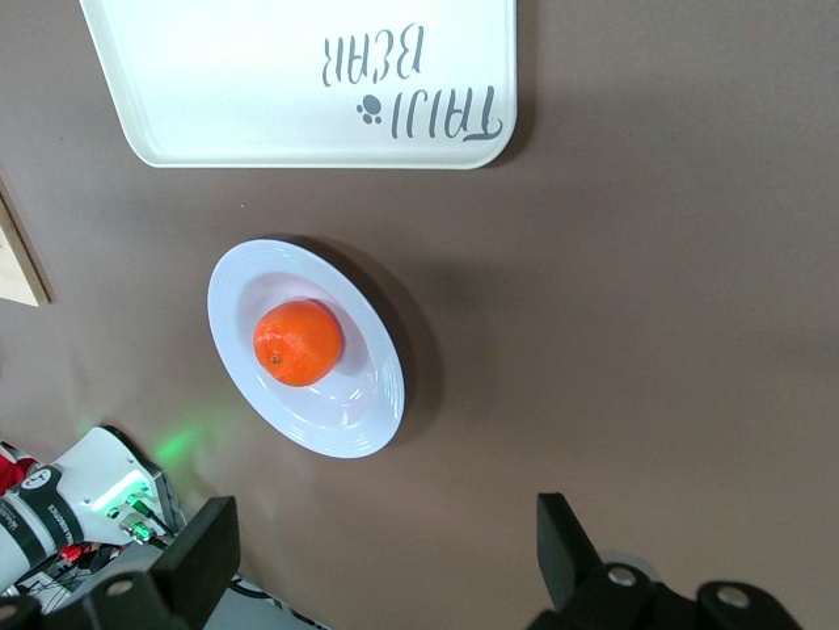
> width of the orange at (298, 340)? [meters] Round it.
0.07 meters.
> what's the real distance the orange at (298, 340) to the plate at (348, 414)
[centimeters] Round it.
10 centimeters.
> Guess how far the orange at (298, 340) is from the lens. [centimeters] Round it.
41 centimeters.
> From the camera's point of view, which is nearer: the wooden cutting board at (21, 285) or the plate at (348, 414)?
The plate.
